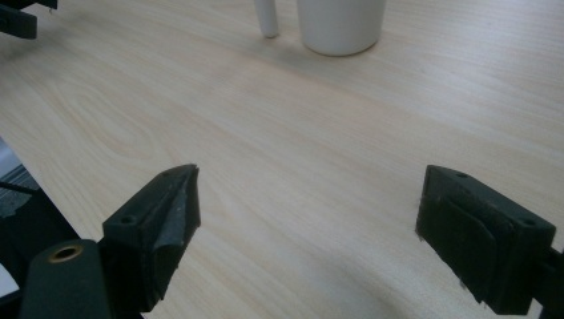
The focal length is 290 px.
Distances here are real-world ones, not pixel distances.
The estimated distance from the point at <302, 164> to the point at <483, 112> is 0.125 meters.
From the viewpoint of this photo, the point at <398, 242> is 0.146 meters away.
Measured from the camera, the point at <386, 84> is 0.217 meters away.
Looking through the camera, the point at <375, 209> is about 0.158 meters away.
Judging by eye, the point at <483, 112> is 0.189 meters from the camera.
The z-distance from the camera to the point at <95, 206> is 0.184 meters.
